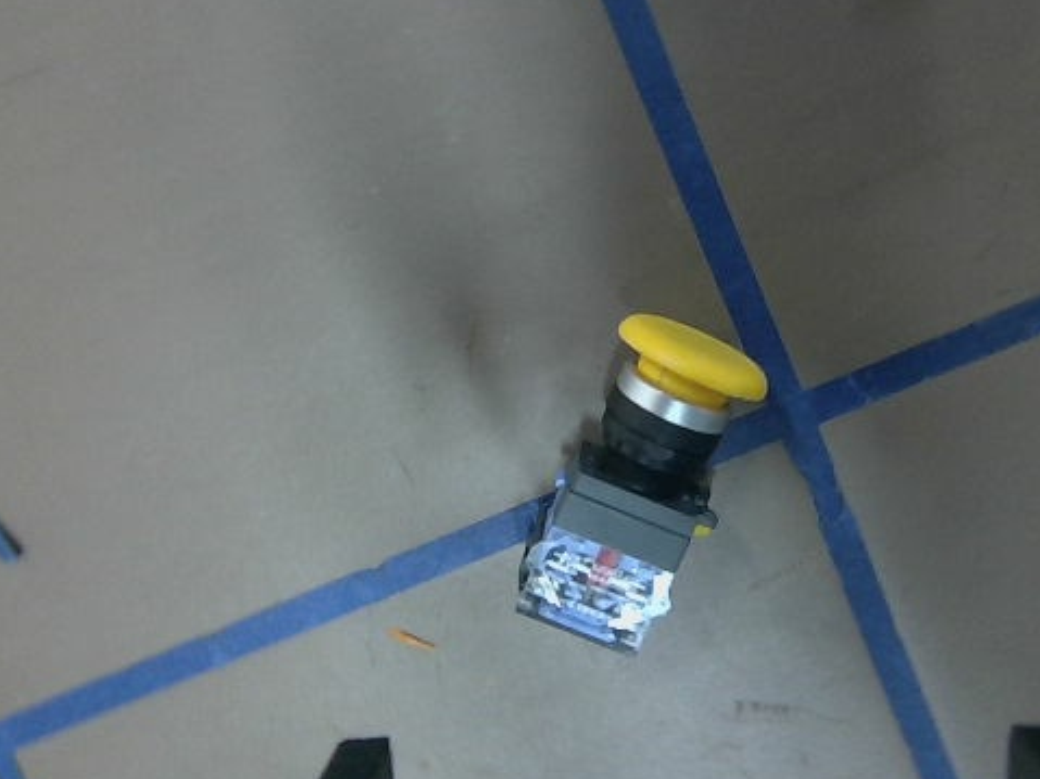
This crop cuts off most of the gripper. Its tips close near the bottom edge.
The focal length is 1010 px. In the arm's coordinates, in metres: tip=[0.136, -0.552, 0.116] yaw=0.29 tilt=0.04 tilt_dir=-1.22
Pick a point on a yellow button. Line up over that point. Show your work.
Yellow button: pixel (687, 363)
Going straight down, the gripper lands at: (666, 577)
Gap right in the picture ~ 0.005 m
Gap up in the picture ~ 0.053 m
Picture right, in the arm's axes = (cos(yaw), sin(yaw)) = (cos(0.29), sin(0.29)) = (0.958, 0.286)
Picture up, in the arm's axes = (-sin(yaw), cos(yaw)) = (-0.286, 0.958)
Move = gap right * picture right + gap up * picture up = 0.005 * (0.958, 0.286) + 0.053 * (-0.286, 0.958) = (-0.010, 0.052) m
Goal = tip + move = (0.136, -0.552) + (-0.010, 0.052) = (0.126, -0.500) m
Length of the move = sqrt((-0.010)**2 + 0.052**2) = 0.053 m
Already lined up (within 0.02 m)? 0.053 >= 0.02, so no
